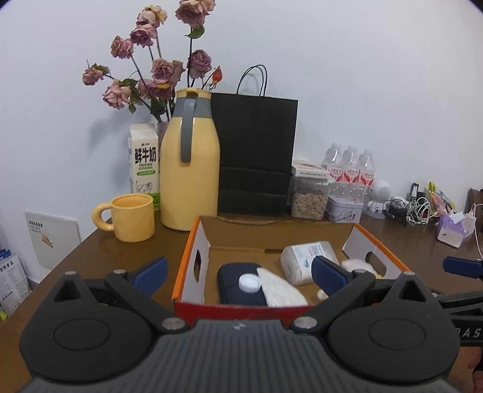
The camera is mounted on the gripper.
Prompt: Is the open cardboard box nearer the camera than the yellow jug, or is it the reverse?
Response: the open cardboard box

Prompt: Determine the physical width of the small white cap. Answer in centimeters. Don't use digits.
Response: three centimetres

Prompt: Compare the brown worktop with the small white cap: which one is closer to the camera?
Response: the small white cap

